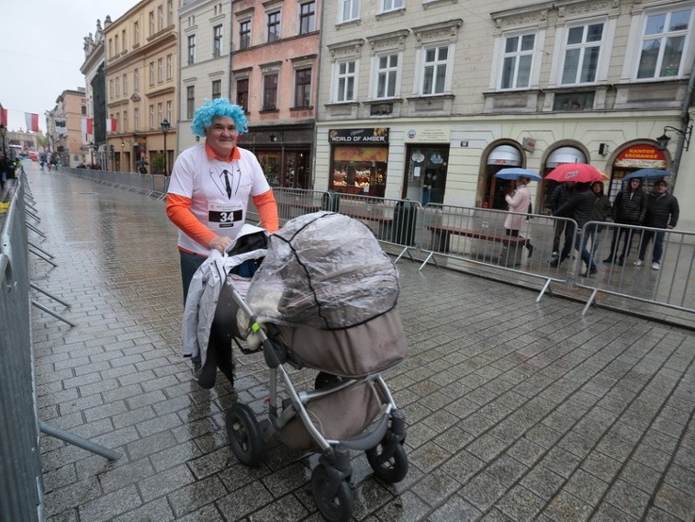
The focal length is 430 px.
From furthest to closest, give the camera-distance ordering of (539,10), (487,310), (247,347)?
(539,10) > (487,310) > (247,347)

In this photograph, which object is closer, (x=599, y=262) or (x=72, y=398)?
(x=72, y=398)

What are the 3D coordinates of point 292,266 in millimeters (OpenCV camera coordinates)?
(-262, 29, 2067)

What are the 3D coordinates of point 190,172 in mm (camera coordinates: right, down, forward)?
(-1061, -599, 2941)

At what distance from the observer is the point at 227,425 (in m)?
2.60

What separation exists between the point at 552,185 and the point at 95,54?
191 feet

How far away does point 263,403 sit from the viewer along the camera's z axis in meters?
3.19

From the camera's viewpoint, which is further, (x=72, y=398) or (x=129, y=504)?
(x=72, y=398)

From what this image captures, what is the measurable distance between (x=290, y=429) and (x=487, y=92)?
1580 centimetres

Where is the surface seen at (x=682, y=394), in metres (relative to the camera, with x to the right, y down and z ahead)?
(2.81, 1.12, 3.63)

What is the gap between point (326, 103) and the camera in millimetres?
21082

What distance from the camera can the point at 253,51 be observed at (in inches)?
982

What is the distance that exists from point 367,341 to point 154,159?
3597 centimetres

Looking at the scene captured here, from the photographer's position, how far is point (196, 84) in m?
30.0

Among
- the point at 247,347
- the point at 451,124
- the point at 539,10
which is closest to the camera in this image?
the point at 247,347

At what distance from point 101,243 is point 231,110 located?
7.45 meters

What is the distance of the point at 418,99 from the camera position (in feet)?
57.3

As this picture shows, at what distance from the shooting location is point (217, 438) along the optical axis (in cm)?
277

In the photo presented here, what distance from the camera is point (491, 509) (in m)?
2.27

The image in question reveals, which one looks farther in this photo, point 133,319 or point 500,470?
point 133,319

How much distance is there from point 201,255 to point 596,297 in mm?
5709

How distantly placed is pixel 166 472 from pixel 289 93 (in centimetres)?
2311

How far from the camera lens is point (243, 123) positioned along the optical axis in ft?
10.2
